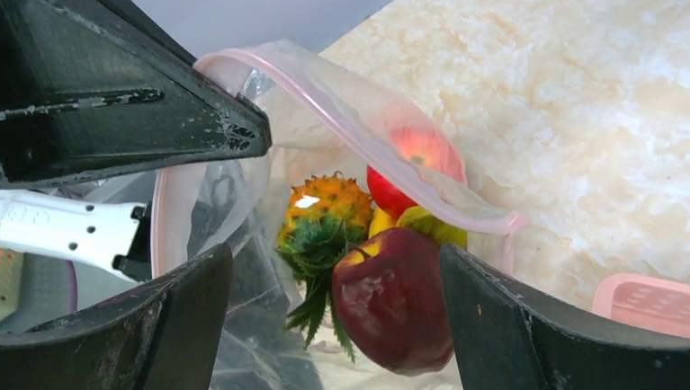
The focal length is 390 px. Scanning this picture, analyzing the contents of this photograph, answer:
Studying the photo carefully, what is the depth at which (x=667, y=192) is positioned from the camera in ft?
1.076

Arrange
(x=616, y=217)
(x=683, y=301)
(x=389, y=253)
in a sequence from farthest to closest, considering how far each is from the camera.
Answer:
1. (x=616, y=217)
2. (x=683, y=301)
3. (x=389, y=253)

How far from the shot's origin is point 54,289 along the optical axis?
58.6 cm

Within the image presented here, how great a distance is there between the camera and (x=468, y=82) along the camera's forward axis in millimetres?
449

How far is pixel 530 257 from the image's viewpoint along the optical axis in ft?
1.151

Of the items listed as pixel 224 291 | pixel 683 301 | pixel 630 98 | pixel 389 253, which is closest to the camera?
pixel 224 291

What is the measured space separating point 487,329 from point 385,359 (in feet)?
0.356

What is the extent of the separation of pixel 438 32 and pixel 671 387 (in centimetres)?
50.9

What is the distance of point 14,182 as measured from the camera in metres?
0.121

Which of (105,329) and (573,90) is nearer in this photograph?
(105,329)

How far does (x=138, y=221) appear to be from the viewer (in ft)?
1.120

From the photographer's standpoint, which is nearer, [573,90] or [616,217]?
[616,217]

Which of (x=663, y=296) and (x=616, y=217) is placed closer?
(x=663, y=296)

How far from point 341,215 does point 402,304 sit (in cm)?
14.6

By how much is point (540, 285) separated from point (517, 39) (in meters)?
0.282

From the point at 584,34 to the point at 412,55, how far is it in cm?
19.1

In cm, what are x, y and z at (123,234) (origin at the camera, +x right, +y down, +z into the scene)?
(-19.2, 3.4, 33.6)

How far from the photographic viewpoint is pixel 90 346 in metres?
0.063

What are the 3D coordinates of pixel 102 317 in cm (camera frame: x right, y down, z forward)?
(-4.9, 2.5, 7.8)

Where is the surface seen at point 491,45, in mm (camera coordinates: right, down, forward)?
(173, -176, 457)

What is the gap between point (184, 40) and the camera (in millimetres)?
545

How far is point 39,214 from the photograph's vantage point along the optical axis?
0.336 m
